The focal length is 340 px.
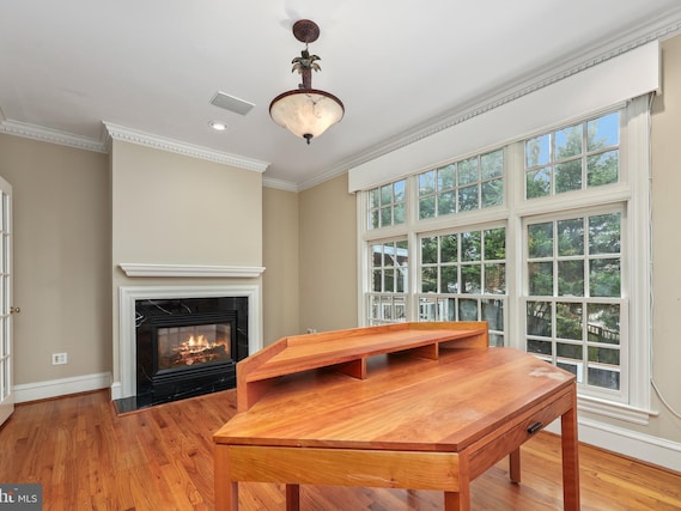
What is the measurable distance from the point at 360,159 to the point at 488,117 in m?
1.63

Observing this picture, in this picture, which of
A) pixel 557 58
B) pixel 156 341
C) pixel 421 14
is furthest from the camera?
pixel 156 341

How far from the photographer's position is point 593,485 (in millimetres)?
1880

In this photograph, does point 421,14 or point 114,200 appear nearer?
point 421,14

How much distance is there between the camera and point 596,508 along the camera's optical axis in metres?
1.71

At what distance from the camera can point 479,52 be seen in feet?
7.45

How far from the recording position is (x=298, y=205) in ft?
17.1

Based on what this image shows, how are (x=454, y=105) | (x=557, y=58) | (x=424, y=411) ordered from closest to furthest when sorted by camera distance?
1. (x=424, y=411)
2. (x=557, y=58)
3. (x=454, y=105)

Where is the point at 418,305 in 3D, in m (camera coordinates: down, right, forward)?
(0.52, 0.81, 3.50)

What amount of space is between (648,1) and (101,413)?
16.2 feet

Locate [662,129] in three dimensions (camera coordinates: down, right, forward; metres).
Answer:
(-0.76, 1.95, 2.02)

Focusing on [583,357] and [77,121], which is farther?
[77,121]

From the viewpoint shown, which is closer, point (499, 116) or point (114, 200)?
point (499, 116)

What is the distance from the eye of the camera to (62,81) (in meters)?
2.61

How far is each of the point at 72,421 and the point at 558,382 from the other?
3.60m

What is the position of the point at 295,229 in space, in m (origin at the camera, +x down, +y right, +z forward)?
(-0.40, -0.70, 5.19)

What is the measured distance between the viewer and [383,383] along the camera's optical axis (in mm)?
1294

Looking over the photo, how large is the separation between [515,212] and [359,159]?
2011mm

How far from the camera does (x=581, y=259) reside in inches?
93.6

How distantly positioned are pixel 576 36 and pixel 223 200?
355 cm

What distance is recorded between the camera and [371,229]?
4.05m

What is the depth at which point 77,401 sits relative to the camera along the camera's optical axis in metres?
3.35

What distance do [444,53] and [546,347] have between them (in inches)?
89.1
